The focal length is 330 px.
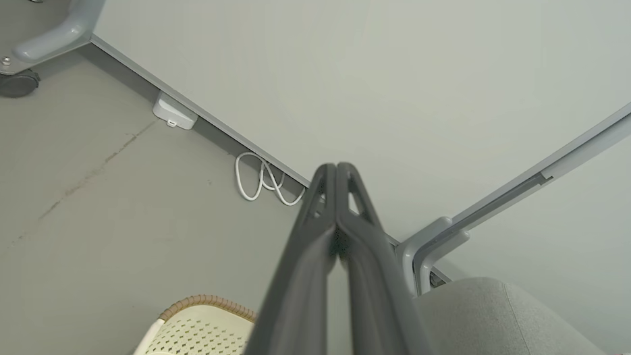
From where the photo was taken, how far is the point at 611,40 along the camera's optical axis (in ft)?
1.819

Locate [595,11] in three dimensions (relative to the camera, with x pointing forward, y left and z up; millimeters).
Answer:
(529, -520, 307)

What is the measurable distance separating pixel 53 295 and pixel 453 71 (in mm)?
760

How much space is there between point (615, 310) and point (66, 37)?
1.766 m

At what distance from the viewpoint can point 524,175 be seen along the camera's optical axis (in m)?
0.776

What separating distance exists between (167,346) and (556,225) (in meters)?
0.957

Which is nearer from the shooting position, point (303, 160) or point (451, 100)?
point (451, 100)

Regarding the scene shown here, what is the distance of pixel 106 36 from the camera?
696 mm

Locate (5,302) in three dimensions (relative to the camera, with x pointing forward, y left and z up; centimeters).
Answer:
(44.2, 39.0, -15.8)

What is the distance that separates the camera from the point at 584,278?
0.986 metres

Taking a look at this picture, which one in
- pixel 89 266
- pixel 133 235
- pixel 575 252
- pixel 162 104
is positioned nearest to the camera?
pixel 89 266

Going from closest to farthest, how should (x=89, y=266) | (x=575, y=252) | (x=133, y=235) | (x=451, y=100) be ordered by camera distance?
(x=89, y=266), (x=133, y=235), (x=451, y=100), (x=575, y=252)

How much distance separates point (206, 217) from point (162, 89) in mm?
304

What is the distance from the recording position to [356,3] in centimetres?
58.7

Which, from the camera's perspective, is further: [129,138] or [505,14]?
[129,138]

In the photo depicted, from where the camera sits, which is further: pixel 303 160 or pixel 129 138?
pixel 303 160

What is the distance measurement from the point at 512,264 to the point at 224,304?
35.83 inches

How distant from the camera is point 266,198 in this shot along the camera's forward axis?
85.3cm

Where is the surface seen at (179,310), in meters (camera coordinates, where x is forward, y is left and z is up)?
(0.409, 0.156, -0.154)

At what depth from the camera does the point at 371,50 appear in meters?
0.638

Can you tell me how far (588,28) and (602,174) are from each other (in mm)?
393

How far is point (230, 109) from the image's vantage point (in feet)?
2.511

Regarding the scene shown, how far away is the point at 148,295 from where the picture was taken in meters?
0.556
